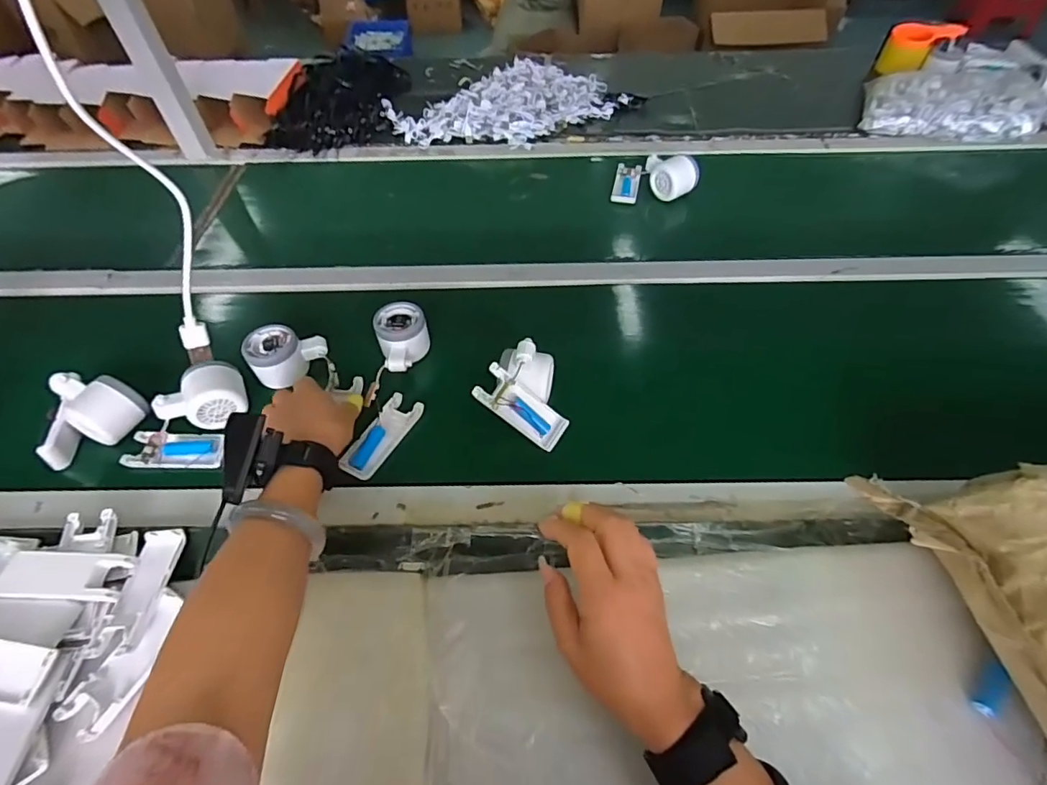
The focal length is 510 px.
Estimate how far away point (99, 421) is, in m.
0.497
